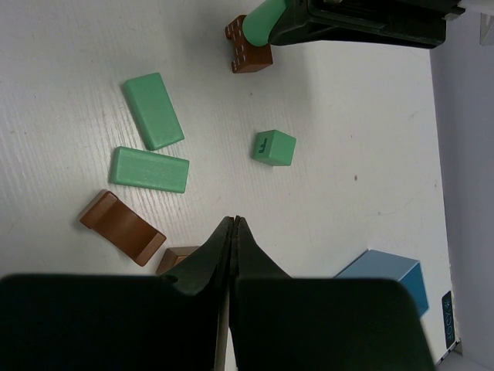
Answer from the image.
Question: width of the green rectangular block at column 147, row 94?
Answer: 32 millimeters.

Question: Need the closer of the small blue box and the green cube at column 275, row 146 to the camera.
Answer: The green cube.

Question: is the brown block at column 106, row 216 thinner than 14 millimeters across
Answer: Nope.

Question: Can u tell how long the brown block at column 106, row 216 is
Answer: 61 millimeters.

